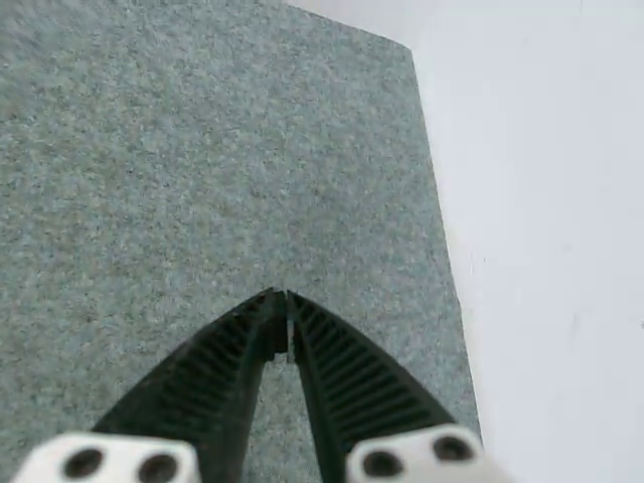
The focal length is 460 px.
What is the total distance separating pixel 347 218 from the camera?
398mm

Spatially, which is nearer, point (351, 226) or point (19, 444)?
point (19, 444)

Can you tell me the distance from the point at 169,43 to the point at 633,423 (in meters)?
0.45

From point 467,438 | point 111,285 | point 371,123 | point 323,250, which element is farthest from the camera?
point 371,123

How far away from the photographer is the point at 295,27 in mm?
425

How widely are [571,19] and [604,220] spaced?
0.543ft

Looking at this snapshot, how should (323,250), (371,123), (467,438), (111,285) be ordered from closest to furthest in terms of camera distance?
1. (467,438)
2. (111,285)
3. (323,250)
4. (371,123)

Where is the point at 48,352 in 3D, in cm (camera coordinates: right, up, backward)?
(-15.7, -6.9, -26.9)

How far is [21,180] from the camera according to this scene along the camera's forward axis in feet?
0.94

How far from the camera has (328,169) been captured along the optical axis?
0.40 meters

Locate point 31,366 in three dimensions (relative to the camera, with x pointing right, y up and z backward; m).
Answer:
(-0.163, -0.076, -0.263)

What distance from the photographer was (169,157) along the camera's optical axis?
33.6 cm

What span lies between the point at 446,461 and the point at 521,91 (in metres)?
0.40

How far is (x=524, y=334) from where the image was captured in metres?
0.40

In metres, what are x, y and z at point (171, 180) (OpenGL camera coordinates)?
(-0.105, 0.040, -0.332)

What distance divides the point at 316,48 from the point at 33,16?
0.750ft

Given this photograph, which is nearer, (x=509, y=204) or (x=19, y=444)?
(x=19, y=444)

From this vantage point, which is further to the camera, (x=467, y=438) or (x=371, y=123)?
(x=371, y=123)

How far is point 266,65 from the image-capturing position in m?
0.40

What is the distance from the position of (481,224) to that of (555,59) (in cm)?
15.4

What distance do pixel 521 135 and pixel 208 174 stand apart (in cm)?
27.5

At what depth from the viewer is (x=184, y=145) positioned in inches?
13.53

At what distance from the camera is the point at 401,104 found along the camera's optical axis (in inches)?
18.32
